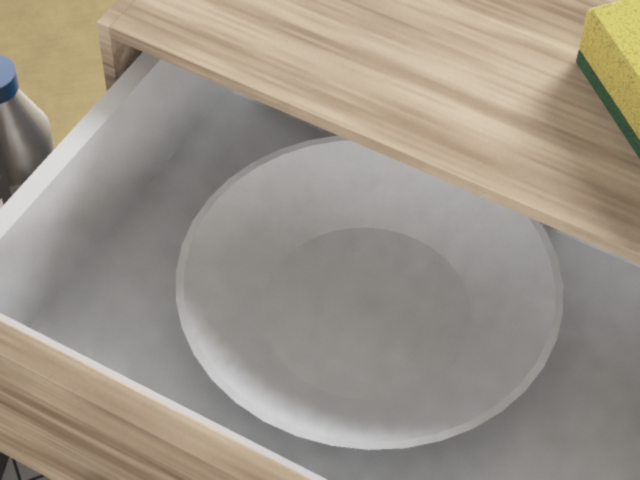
1. Depth to the plate @ column 365, row 297, please.
A. 53.5 centimeters
B. 28.1 centimeters
A. 53.5 centimeters
2. Need the farther of the surface at column 188, row 93 and the surface at column 62, row 86 from the camera.
A. the surface at column 188, row 93
B. the surface at column 62, row 86
B. the surface at column 62, row 86
3. What's the 3D distance the surface at column 58, row 123 to the plate @ column 365, row 297?
A. 165.5 centimeters
B. 107.5 centimeters
A. 165.5 centimeters
4. As seen in the photo, which lies farther from the camera: the surface at column 53, row 115 or the surface at column 142, row 240?
A. the surface at column 142, row 240
B. the surface at column 53, row 115
B. the surface at column 53, row 115
